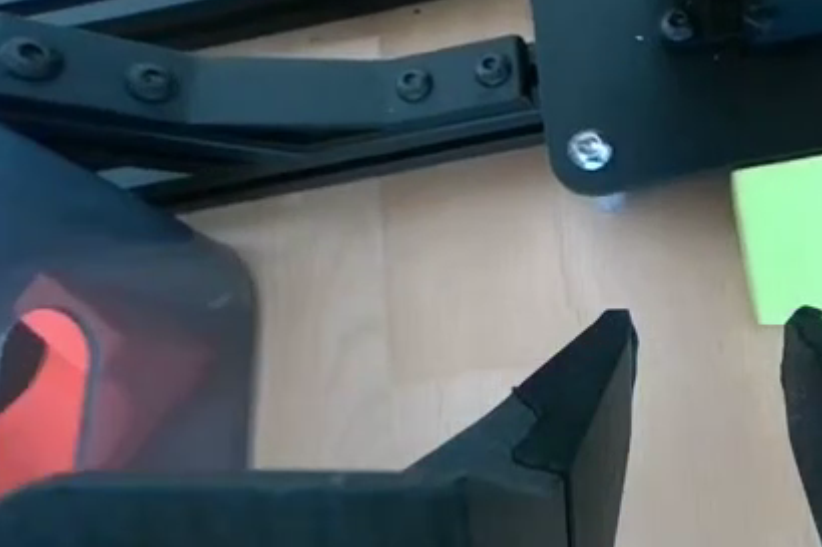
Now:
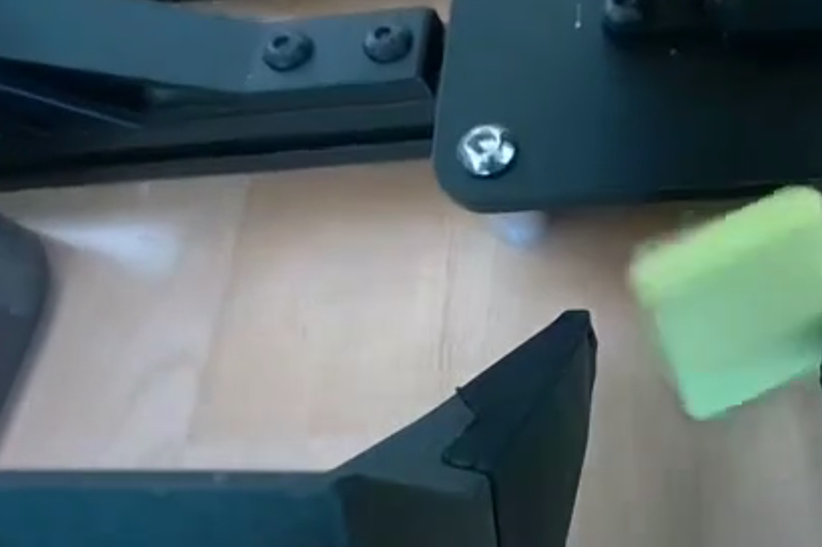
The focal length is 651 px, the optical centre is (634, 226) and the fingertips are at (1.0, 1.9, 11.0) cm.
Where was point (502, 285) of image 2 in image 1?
[603, 243]
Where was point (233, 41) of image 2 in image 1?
[371, 82]
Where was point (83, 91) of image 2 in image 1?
[262, 136]
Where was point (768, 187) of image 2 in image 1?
[799, 155]
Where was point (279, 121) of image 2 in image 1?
[415, 137]
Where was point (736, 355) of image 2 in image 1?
[787, 275]
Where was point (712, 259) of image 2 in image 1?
[759, 207]
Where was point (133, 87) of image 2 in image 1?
[297, 126]
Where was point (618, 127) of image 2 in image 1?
[685, 121]
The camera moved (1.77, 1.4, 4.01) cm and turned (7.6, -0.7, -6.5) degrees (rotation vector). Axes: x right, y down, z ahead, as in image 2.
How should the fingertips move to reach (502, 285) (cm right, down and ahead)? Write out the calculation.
Same point in image 1: (603, 243)
Lens distortion: small
With the camera's turn undone = (603, 243) rotated by (-7.6, 0.7, 6.5) degrees = (604, 327)
Parallax in x = 604 - 502 = 102 px
Pixels from centre = 604 - 634 = -30 px
Depth = (focal length * move right - pixels from centre * move ahead) / parallax = (651 * 1.77 - (-30) * 4.01) / 102 = (1152.27 - (-120.3)) / 102 = 1272.57 / 102 = 12.5 cm
Right of the camera = (x - centre x) * depth / focal length = (502 - 634) * 12.5 / 651 = -2.5 cm
Down from the camera = (y - centre y) * depth / focal length = (285 - 226) * 12.5 / 651 = 1.1 cm
Offset = (right, down, depth) - fingertips = (-2.5, 1.1, 12.5) - (1.0, 1.9, 11.0) = (-3.5, -0.8, 1.5) cm
Between the fingers? no
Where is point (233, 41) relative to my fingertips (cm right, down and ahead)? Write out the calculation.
Same point in image 1: (371, 82)
Lens distortion: small
With the camera's turn undone = (371, 82) rotated by (-7.6, 0.7, 6.5) degrees = (399, 143)
Parallax in x = 399 - 233 = 166 px
Pixels from centre = 399 - 634 = -235 px
Depth = (focal length * move right - pixels from centre * move ahead) / parallax = (651 * 1.77 - (-235) * 4.01) / 166 = (1152.27 - (-942.35)) / 166 = 2094.62 / 166 = 12.6 cm
Right of the camera = (x - centre x) * depth / focal length = (233 - 634) * 12.6 / 651 = -7.8 cm
Down from the camera = (y - centre y) * depth / focal length = (41 - 226) * 12.6 / 651 = -3.6 cm
Offset = (right, down, depth) - fingertips = (-7.8, -3.6, 12.6) - (1.0, 1.9, 11.0) = (-8.8, -5.5, 1.6) cm
Between the fingers? no
